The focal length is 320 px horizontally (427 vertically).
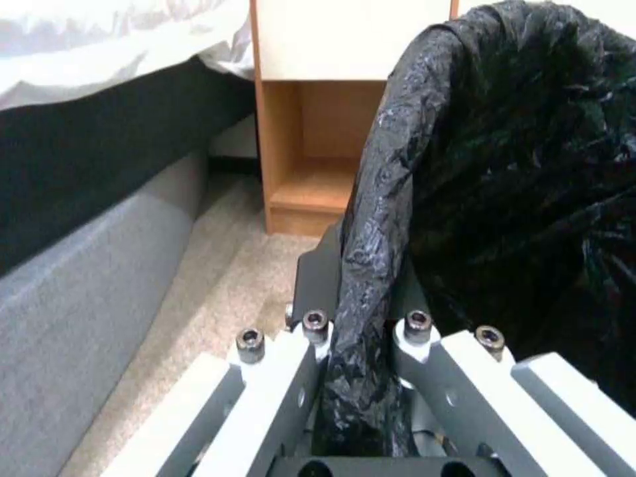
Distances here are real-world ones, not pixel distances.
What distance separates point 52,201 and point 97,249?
0.251 feet

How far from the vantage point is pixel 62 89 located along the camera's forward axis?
31.3 cm

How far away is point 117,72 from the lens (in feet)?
1.220

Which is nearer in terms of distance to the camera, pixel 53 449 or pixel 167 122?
pixel 53 449

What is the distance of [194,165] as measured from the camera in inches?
33.98

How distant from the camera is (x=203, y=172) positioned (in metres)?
0.973

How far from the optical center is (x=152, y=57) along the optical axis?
41.8 cm

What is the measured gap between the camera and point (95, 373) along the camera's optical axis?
0.425 m

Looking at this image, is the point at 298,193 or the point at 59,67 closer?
the point at 59,67

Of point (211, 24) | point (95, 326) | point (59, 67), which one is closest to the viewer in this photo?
point (59, 67)

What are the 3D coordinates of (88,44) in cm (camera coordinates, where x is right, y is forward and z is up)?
(-23.6, 32.9, 15.1)

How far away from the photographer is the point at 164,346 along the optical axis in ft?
1.724

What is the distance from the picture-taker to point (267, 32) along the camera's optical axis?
0.640 meters

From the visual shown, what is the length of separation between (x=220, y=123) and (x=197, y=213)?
0.788ft

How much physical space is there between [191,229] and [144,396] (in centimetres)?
40.8

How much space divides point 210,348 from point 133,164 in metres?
0.240

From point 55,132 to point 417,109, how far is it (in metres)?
0.405

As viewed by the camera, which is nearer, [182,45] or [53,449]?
[53,449]

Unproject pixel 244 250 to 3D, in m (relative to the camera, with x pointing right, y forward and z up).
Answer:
(-0.174, 0.745, -0.015)

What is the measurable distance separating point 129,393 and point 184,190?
399 millimetres

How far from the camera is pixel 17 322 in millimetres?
326

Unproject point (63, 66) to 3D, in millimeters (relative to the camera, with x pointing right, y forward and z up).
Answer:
(-245, 307, 125)

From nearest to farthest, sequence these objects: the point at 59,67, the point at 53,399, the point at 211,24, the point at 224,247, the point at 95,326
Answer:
1. the point at 59,67
2. the point at 53,399
3. the point at 95,326
4. the point at 211,24
5. the point at 224,247
